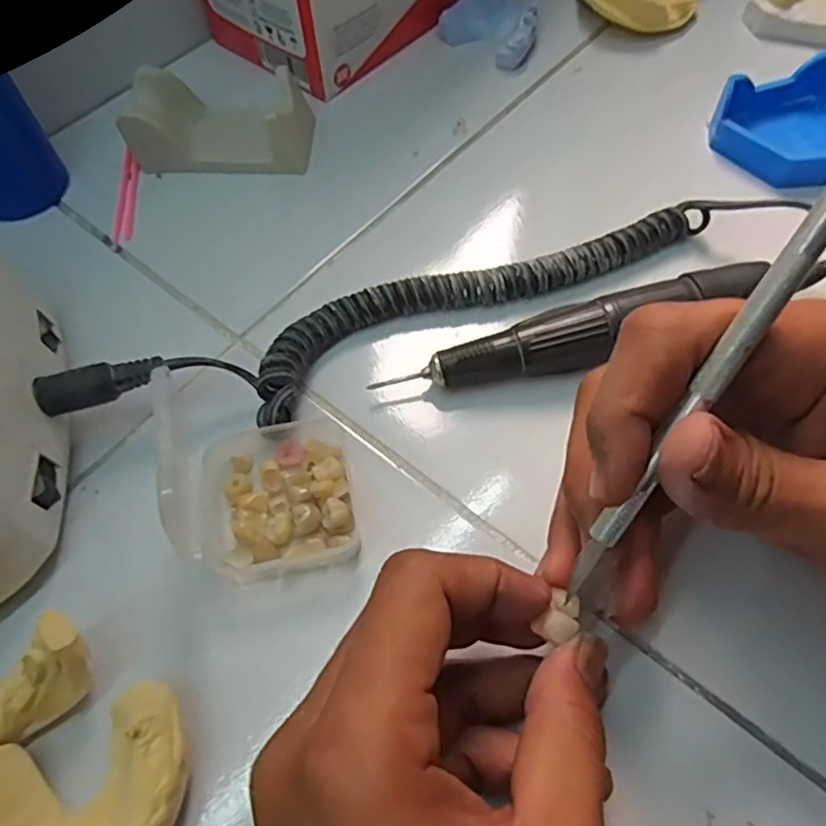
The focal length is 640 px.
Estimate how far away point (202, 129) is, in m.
0.321
